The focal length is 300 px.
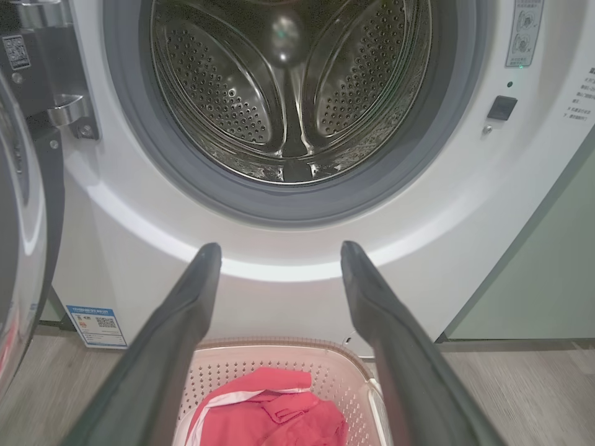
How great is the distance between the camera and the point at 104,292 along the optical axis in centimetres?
42.3

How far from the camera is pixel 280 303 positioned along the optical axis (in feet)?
1.482

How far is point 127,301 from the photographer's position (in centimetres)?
43.6

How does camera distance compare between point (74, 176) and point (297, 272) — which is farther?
point (297, 272)

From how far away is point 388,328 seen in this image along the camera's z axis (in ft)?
0.228

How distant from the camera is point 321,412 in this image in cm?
46.7

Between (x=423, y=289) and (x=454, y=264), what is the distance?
0.059 metres

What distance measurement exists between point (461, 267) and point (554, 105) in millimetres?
220

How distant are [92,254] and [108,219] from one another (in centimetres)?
7.2

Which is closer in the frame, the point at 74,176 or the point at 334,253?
the point at 74,176

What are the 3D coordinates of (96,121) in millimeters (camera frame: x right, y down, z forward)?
(-197, -101, 293)

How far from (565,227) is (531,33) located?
10.81 inches

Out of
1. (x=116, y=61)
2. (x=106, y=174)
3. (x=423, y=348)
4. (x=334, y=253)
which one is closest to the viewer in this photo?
(x=423, y=348)

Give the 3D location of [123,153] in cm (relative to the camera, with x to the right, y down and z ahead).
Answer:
(-18.6, -7.5, 31.9)

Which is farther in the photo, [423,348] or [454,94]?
[454,94]

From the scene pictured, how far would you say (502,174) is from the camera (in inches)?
13.40

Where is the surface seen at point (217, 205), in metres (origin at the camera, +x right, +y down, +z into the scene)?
(-0.096, -0.021, 0.365)

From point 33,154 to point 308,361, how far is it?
42.4 centimetres

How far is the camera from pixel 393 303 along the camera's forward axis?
7.6 centimetres

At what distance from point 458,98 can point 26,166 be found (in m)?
0.344

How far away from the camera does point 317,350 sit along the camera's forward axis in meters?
0.449

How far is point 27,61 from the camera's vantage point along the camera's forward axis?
217 millimetres

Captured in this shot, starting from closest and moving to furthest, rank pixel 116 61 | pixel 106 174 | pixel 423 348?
pixel 423 348 < pixel 116 61 < pixel 106 174
